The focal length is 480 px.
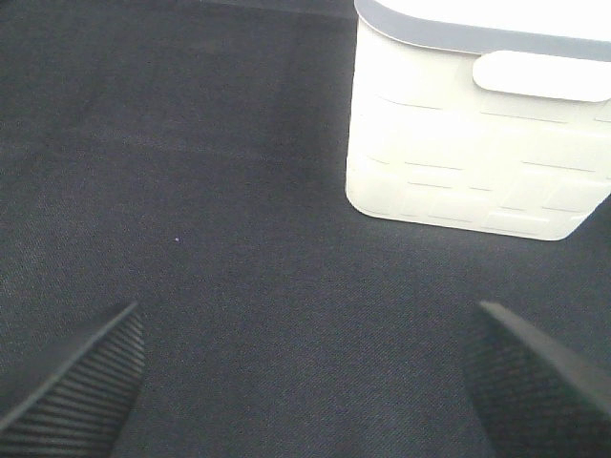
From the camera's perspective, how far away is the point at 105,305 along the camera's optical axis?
0.39 metres

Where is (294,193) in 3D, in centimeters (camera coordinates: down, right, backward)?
(-1.9, -1.1, -47.0)

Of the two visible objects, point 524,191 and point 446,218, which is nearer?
point 524,191

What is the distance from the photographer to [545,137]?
0.34 meters

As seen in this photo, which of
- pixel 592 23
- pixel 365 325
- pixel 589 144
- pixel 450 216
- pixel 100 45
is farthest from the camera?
pixel 100 45

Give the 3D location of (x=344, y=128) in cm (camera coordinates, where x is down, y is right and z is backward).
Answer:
(-9.4, 4.3, -53.4)

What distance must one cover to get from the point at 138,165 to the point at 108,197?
0.05 meters

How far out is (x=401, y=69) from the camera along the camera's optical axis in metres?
0.31

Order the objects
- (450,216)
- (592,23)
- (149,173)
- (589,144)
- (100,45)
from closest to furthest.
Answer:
(592,23) → (589,144) → (450,216) → (149,173) → (100,45)

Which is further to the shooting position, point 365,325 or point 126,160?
point 126,160

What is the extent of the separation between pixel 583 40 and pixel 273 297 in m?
0.28

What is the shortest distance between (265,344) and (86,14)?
1.762 ft

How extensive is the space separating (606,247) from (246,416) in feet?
1.17

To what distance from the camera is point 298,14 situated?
679mm

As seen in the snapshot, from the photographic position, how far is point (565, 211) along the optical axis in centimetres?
40.1

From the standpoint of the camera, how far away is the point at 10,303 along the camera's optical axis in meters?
0.38

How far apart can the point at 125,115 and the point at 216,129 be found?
0.10 m

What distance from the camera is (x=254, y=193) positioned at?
0.47 m

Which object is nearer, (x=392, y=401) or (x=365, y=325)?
(x=392, y=401)

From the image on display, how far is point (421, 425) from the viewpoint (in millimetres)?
339

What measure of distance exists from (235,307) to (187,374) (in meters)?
0.06

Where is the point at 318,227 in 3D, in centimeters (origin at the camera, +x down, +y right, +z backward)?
(1.4, 1.2, -44.6)

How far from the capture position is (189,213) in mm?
449
